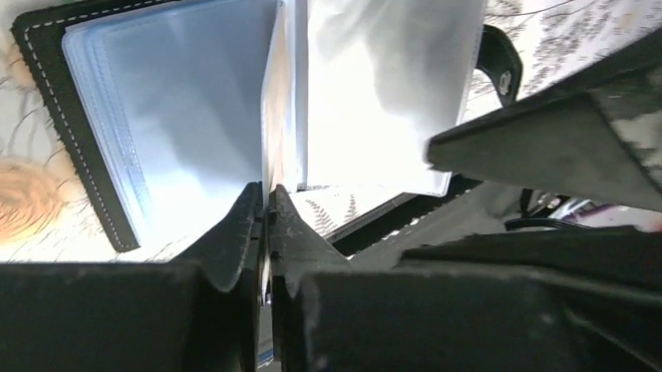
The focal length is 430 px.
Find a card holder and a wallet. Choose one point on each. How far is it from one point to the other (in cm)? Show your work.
Card holder: at (138, 55), depth ≈ 13.1 cm
Wallet: at (349, 77), depth ≈ 16.1 cm
Gap in the image plane ≈ 7.0 cm
Depth gap = 16.1 - 13.1 = 3.0 cm
Total distance = √(gap in the image plane² + depth gap²) = √(7.0² + 3.0²) = 7.6 cm
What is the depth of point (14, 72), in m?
0.122
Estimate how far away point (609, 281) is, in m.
0.083
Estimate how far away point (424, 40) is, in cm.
15.1
